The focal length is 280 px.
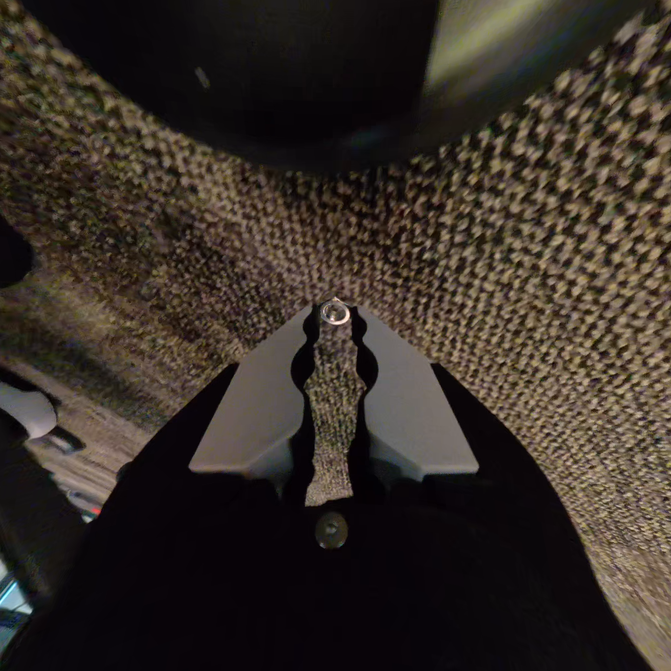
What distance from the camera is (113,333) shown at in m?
0.276

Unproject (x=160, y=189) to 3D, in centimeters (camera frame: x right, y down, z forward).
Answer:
(-9.5, -7.9, 15.3)

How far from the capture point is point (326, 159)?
102 mm

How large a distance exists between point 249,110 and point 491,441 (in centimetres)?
12.0

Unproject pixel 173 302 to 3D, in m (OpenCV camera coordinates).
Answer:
(-0.125, -0.026, 0.218)

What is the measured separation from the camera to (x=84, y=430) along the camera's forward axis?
60.1 cm

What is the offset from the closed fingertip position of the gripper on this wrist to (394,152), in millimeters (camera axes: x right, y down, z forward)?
(20, -48, -55)

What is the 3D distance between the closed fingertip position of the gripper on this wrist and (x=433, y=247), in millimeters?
57

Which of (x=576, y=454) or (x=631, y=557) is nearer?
(x=576, y=454)

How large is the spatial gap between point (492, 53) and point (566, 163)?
0.053m

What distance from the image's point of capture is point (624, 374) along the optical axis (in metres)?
0.156

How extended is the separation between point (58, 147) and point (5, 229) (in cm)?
10.4

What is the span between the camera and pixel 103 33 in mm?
84

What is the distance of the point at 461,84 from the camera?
0.079 meters

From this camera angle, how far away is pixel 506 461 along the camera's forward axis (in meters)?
0.065

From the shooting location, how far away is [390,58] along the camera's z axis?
76 mm

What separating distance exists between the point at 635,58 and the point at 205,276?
0.210m

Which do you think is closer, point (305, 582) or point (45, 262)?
point (305, 582)

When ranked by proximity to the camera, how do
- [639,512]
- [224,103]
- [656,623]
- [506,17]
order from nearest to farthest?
[506,17] → [224,103] → [639,512] → [656,623]

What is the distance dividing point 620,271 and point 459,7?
0.120 metres

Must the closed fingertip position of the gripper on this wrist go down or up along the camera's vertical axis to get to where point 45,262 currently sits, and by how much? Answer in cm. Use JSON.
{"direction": "up", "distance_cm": 4.3}

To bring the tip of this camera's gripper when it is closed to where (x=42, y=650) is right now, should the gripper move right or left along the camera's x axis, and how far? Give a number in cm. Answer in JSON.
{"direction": "left", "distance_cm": 4.2}

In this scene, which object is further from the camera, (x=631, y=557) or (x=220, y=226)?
(x=631, y=557)

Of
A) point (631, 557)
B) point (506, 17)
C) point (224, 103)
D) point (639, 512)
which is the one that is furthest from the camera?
point (631, 557)

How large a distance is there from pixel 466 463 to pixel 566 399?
0.166 meters

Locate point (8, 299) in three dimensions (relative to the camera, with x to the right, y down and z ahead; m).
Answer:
(-0.328, -0.036, 0.283)

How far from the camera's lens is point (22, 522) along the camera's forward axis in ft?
0.818
